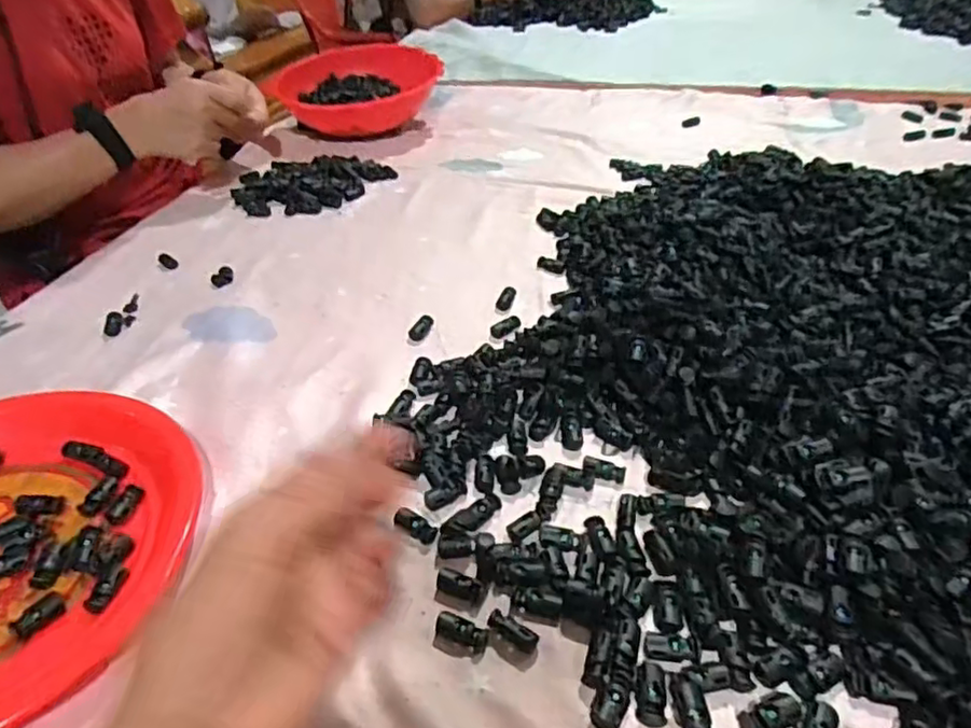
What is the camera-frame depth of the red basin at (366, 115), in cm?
99.5
